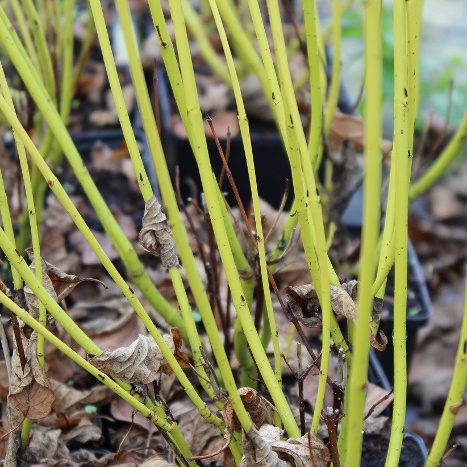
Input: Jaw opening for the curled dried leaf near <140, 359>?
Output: 30 millimetres
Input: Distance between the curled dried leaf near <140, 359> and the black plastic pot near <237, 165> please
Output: 554 millimetres
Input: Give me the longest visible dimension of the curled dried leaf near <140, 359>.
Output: 55 millimetres
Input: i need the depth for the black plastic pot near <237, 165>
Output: 1129 millimetres
